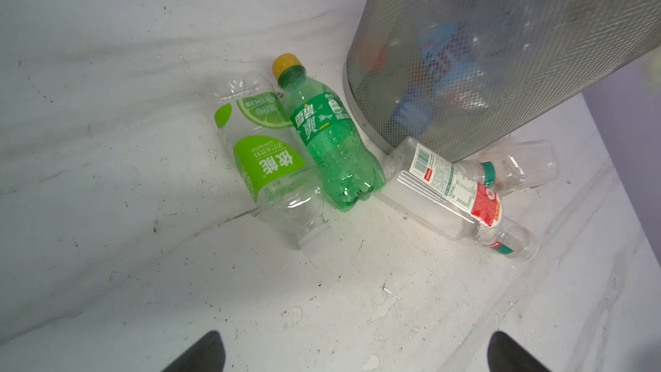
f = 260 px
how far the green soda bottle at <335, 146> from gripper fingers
The green soda bottle at <335, 146> is 7.0 in away.
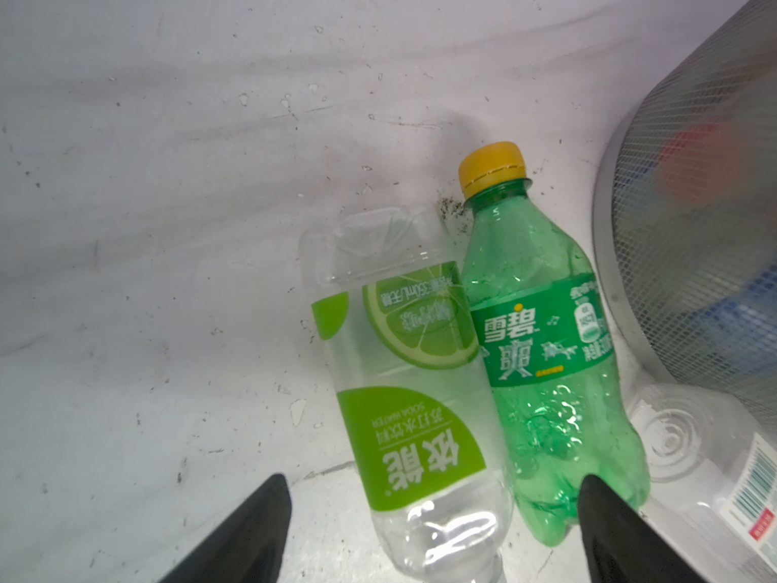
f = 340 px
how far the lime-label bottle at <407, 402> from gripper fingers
The lime-label bottle at <407, 402> is 1.2 in away.
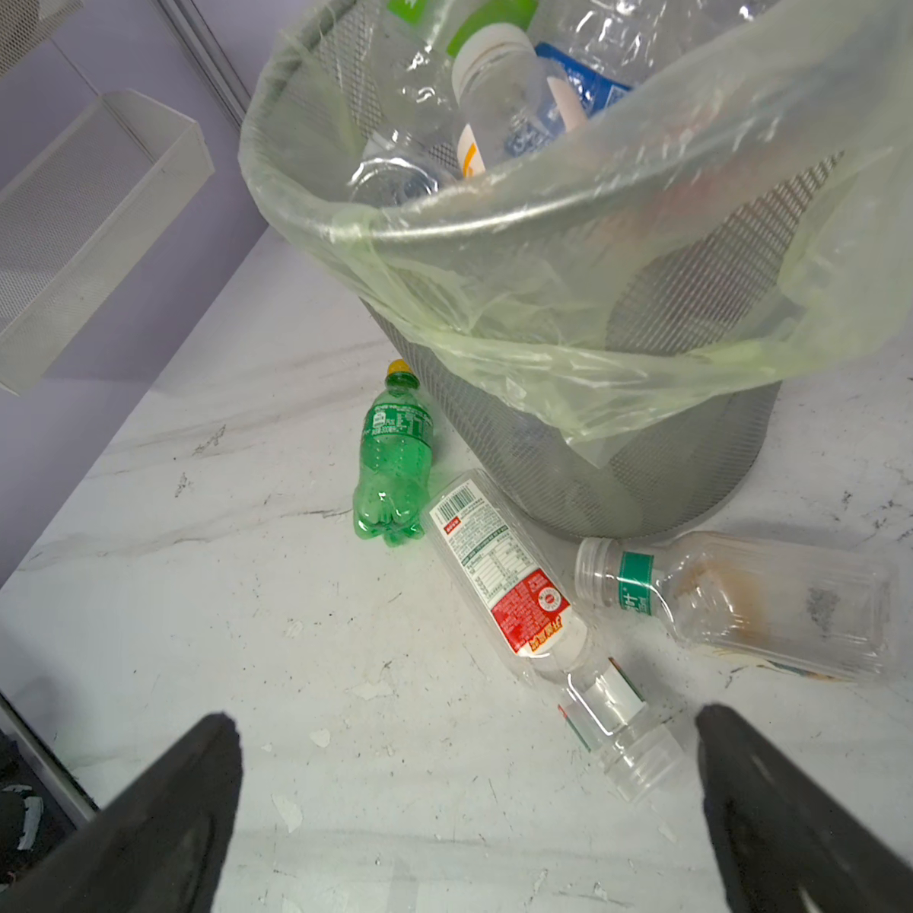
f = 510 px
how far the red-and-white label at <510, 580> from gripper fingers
The red-and-white label at <510, 580> is 8.8 in away.
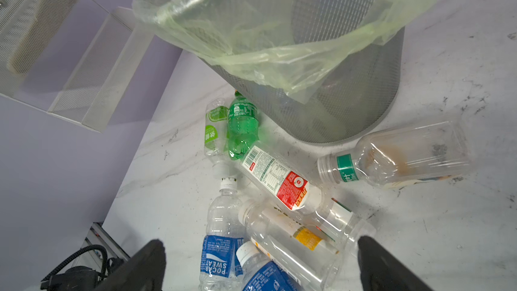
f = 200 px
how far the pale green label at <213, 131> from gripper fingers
The pale green label at <213, 131> is 13.5 in away.
